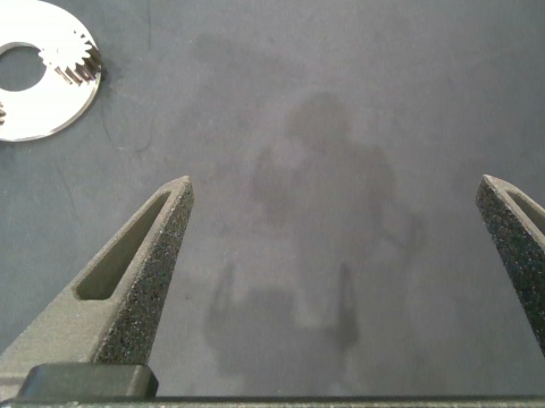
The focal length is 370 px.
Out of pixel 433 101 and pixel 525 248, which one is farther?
pixel 433 101

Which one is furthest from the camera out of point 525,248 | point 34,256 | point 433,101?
point 433,101

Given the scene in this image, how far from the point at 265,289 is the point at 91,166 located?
19.2cm

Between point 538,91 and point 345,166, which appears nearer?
point 345,166

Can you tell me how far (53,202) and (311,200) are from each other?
22.8cm

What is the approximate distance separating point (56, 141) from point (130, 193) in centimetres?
8.3

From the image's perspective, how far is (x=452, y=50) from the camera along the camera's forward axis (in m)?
0.38

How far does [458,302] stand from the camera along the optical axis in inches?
13.02

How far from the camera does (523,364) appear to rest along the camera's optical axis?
32.2 centimetres

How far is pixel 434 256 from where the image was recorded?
33.8 cm

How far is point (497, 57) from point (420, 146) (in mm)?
143

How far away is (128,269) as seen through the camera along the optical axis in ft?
0.29

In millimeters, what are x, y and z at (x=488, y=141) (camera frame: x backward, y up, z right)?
(-362, 65, 223)

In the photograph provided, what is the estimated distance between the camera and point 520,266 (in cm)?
9.5

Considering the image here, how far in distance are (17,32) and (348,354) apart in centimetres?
42.3

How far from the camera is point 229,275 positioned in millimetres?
330

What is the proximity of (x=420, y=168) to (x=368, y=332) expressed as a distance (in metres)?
0.17

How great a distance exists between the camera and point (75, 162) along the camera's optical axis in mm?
345

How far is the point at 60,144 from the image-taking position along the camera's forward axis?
348mm

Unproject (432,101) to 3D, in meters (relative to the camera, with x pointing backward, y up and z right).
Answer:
(-0.368, 0.106, 0.165)

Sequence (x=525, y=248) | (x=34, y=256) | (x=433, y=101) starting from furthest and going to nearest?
(x=433, y=101) > (x=34, y=256) > (x=525, y=248)

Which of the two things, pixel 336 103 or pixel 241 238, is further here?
pixel 336 103

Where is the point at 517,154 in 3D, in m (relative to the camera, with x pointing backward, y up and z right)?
(-0.361, 0.051, 0.253)
